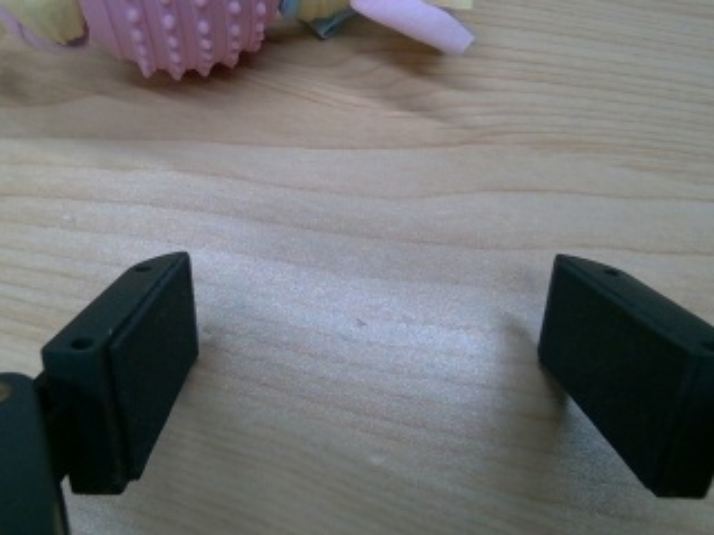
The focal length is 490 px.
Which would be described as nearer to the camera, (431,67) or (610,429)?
(610,429)

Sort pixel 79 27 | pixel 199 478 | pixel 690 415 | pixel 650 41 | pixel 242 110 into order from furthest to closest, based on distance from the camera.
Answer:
pixel 650 41 → pixel 242 110 → pixel 79 27 → pixel 199 478 → pixel 690 415

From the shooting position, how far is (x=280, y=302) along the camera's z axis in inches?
4.19

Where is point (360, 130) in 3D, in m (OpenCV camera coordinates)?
(0.001, -0.037, 0.131)

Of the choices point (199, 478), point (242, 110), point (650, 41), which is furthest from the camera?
point (650, 41)

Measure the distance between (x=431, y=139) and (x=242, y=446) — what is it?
90 millimetres

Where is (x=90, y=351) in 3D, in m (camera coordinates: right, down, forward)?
(-0.033, 0.010, 0.058)

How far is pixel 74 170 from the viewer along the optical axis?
0.396 ft

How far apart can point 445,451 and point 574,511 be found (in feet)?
0.08

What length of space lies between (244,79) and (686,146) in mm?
123

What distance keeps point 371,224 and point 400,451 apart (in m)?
0.05

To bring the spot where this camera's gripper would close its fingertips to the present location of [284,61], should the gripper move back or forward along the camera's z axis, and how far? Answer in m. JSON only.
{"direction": "forward", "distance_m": 0.030}

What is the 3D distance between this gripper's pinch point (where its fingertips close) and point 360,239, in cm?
1.3

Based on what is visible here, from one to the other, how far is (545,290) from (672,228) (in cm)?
3.8

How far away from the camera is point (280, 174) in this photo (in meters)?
0.12

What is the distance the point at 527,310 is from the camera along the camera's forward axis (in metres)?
0.11

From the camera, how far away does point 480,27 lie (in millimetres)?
154

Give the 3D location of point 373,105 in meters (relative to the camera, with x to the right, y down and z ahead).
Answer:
(0.004, -0.045, 0.136)

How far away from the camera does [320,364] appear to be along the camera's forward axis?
100mm

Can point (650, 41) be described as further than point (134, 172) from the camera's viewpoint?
Yes

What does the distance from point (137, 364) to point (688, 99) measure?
0.521 feet

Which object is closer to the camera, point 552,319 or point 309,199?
point 552,319

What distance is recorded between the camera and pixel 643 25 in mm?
158

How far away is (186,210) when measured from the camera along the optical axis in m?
0.12

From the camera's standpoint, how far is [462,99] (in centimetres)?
13.9

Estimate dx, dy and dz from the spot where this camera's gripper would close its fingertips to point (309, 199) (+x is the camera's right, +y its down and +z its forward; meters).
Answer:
(-0.014, -0.023, 0.007)

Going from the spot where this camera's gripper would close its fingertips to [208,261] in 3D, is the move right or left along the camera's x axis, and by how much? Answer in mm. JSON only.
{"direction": "left", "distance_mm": 37}
